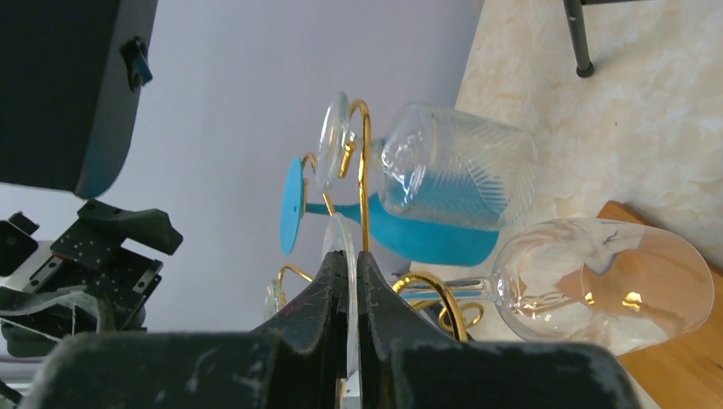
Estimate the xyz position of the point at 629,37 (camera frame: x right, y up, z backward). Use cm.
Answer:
(30.1, 18.8, -41.8)

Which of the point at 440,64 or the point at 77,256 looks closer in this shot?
the point at 77,256

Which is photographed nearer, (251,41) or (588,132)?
(588,132)

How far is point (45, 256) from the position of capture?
1.171ft

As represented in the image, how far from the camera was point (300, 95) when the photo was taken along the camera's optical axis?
704mm

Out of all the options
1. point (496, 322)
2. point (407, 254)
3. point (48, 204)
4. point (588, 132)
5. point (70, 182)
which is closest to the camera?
point (70, 182)

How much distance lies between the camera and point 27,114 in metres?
0.11

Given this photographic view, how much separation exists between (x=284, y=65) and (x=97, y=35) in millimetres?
593

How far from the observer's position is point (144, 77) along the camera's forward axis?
0.506 feet

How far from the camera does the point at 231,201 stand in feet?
2.37

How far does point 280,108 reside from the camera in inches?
27.55

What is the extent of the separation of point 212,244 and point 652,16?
0.75 m

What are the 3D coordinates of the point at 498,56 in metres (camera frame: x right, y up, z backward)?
(0.232, 0.249, -0.633)

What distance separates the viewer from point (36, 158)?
10.9 centimetres

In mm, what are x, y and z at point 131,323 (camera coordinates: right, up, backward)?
(-238, -123, -386)

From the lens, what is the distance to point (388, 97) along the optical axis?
0.75 meters

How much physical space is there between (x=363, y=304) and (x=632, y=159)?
423mm

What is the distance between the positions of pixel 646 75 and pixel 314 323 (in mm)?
472

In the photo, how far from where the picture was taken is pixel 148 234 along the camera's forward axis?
1.184ft

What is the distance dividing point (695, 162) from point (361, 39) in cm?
54.9

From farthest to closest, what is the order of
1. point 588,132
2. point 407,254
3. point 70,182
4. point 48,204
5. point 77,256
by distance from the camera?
1. point 48,204
2. point 588,132
3. point 77,256
4. point 407,254
5. point 70,182

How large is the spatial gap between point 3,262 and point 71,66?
33.6 cm
